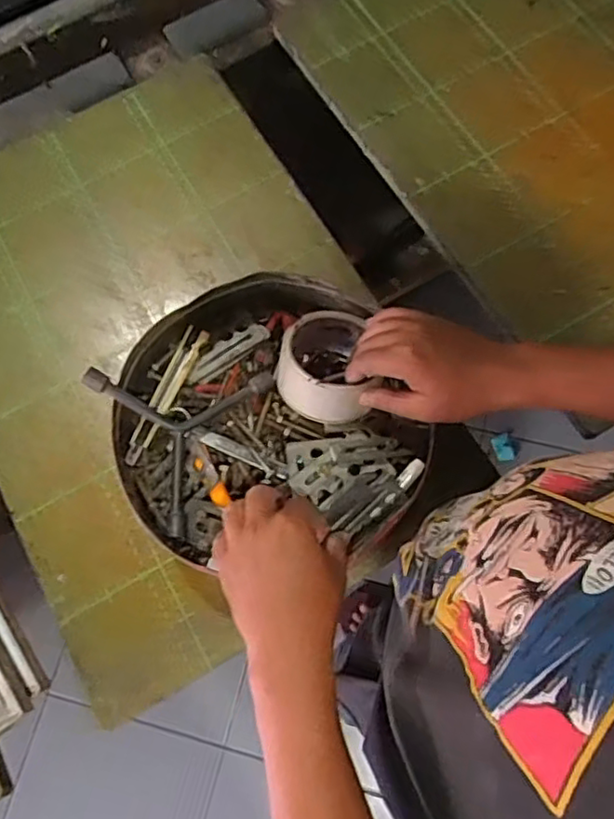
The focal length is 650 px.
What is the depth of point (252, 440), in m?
0.55
